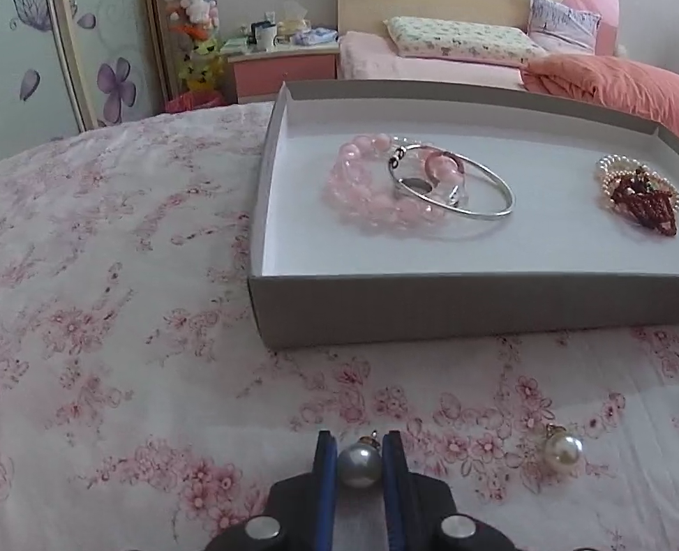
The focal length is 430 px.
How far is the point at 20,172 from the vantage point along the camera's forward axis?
0.306 metres

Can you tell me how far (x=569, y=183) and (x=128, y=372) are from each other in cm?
26.8

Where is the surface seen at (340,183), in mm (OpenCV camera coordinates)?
(0, -48, 220)

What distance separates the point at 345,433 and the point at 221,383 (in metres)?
0.047

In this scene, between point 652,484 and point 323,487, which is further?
point 652,484

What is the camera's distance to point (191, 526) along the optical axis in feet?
0.343

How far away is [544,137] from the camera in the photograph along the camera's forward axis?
0.294 m

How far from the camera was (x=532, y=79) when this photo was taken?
4.247 ft

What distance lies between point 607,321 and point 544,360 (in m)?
0.037

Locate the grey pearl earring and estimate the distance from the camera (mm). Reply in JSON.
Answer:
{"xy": [359, 464], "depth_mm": 112}

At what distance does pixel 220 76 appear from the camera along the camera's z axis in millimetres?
1793

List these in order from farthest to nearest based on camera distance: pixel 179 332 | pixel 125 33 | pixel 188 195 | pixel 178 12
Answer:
pixel 178 12 > pixel 125 33 > pixel 188 195 > pixel 179 332

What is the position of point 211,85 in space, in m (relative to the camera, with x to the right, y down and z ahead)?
(-0.600, -0.914, 1.829)

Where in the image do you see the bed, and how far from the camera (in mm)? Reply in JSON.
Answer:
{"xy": [12, 376], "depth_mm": 145}

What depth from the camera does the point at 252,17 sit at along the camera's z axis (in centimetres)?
180.3

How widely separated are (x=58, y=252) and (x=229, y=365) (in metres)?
0.142

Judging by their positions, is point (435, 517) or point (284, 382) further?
point (284, 382)

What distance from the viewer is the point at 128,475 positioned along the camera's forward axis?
11.6 centimetres

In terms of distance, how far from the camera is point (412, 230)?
20.3 cm
